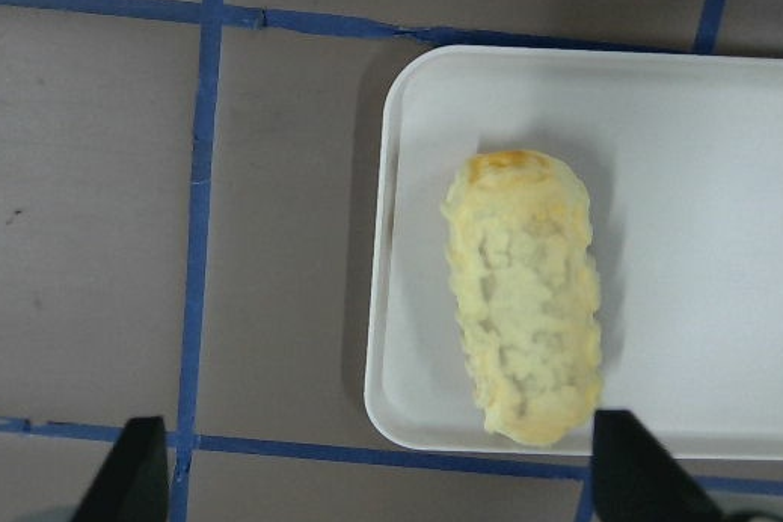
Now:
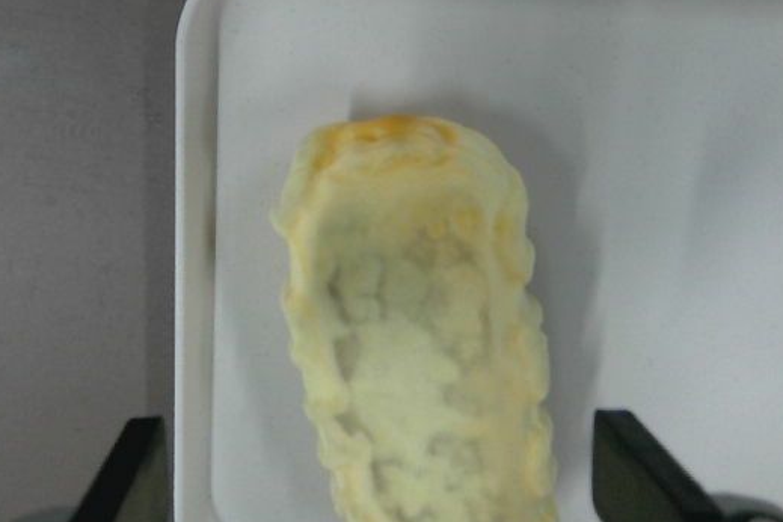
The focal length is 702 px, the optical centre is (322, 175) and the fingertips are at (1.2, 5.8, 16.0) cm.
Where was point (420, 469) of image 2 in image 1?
[527, 351]
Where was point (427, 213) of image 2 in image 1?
[536, 206]
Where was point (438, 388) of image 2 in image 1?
[539, 303]
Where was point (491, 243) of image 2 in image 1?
[570, 223]
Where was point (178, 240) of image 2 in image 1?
[378, 224]
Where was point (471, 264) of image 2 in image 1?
[560, 234]
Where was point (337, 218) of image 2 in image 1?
[484, 210]
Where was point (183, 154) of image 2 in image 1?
[382, 174]
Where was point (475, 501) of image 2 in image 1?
[558, 368]
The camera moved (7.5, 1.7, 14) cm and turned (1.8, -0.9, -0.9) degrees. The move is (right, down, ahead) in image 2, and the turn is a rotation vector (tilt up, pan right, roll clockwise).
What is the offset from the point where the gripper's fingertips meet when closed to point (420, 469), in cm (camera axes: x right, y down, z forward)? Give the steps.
Same point in image 1: (527, 351)
Lens distortion: small
With the camera's turn undone = (527, 351) rotated by (-1.8, 0.9, 0.9) degrees = (538, 379)
Parallax in x = 538 - 420 = 118 px
Pixels from centre = 538 - 322 = 216 px
Depth = (focal length * move right - pixels from centre * move ahead) / parallax = (702 * 7.5 - 216 * 14) / 118 = (5265 - 3024) / 118 = 2241 / 118 = 19.0 cm
Right of the camera = (x - centre x) * depth / focal length = (420 - 322) * 19.0 / 702 = 2.7 cm
Down from the camera = (y - centre y) * depth / focal length = (469 - 175) * 19.0 / 702 = 8.0 cm
From the fingertips = (right, down, depth) - fingertips = (2.7, 8.0, 19.0) - (1.2, 5.8, 16.0) = (1.5, 2.2, 3.0) cm
Between the fingers? no
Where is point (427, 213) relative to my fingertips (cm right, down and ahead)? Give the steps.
Same point in image 1: (536, 206)
Lens distortion: small
With the camera's turn undone = (536, 206) rotated by (-1.8, 0.9, 0.9) degrees = (548, 232)
Parallax in x = 548 - 427 = 121 px
Pixels from centre = 548 - 322 = 226 px
Depth = (focal length * move right - pixels from centre * move ahead) / parallax = (702 * 7.5 - 226 * 14) / 121 = (5265 - 3164) / 121 = 2101 / 121 = 17.4 cm
Right of the camera = (x - centre x) * depth / focal length = (427 - 322) * 17.4 / 702 = 2.6 cm
Down from the camera = (y - centre y) * depth / focal length = (213 - 175) * 17.4 / 702 = 0.9 cm
From the fingertips = (right, down, depth) - fingertips = (2.6, 0.9, 17.4) - (1.2, 5.8, 16.0) = (1.4, -4.9, 1.4) cm
Between the fingers? no
